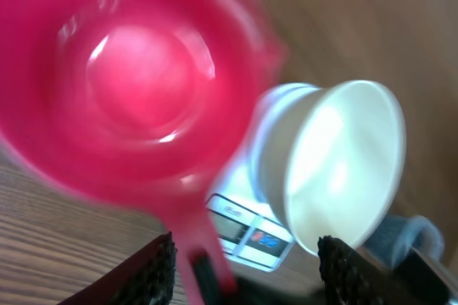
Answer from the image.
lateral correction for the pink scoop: Left.
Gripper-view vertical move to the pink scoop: Up.
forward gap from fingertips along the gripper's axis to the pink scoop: 5 inches.
